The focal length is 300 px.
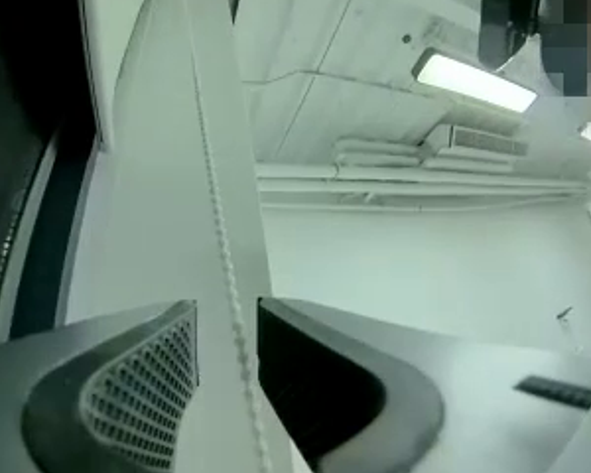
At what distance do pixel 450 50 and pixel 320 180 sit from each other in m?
1.38

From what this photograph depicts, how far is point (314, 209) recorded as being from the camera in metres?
2.73

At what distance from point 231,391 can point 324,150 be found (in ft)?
8.10

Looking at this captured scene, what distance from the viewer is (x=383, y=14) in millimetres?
1479

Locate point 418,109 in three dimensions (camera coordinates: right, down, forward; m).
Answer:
(1.071, -1.011, 2.322)

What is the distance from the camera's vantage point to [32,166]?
23.4cm

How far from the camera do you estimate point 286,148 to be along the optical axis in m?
2.44

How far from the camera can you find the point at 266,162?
8.396ft

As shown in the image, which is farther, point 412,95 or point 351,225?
point 351,225

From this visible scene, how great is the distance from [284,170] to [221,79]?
1673mm

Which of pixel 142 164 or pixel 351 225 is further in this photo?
pixel 351 225

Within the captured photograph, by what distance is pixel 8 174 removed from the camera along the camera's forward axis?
19.4cm

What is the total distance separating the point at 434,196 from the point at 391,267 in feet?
3.17

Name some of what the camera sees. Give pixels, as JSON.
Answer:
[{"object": "bead chain", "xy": [215, 207]}]

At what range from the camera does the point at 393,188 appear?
8.502ft

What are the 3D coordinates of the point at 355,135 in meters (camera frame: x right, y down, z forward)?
(0.535, -0.845, 2.463)

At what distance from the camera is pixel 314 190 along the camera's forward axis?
7.562 feet

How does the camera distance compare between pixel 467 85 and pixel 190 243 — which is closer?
pixel 190 243
